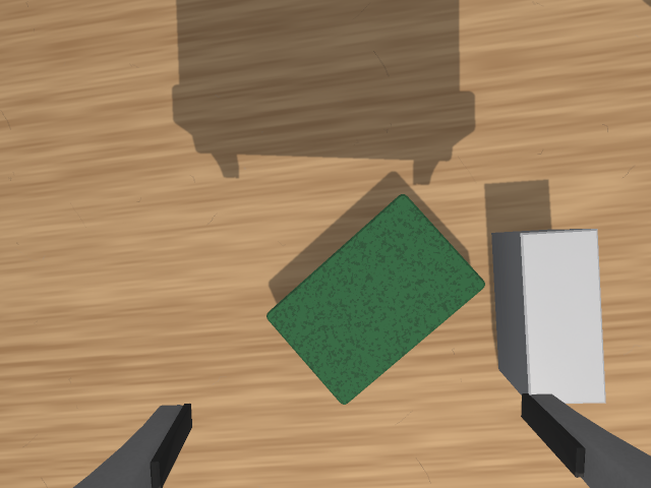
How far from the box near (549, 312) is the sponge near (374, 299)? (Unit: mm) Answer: 76 mm
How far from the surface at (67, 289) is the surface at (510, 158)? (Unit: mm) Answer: 257 mm
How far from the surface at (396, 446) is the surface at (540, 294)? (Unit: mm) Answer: 119 mm
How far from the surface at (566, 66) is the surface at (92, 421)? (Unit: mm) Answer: 325 mm
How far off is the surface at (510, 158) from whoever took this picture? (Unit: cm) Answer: 24.6 cm
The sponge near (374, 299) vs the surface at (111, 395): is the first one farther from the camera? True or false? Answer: false
